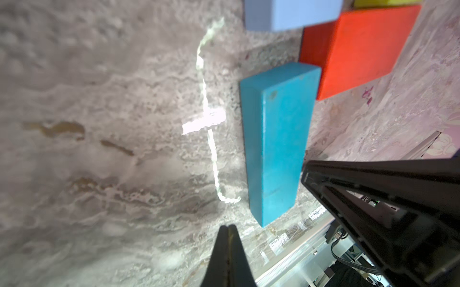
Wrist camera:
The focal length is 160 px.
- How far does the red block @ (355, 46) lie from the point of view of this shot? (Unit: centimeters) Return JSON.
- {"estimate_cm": 6.5}
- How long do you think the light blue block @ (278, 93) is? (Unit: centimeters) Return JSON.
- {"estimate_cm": 8.6}
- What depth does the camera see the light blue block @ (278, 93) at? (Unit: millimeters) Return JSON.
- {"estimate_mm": 57}
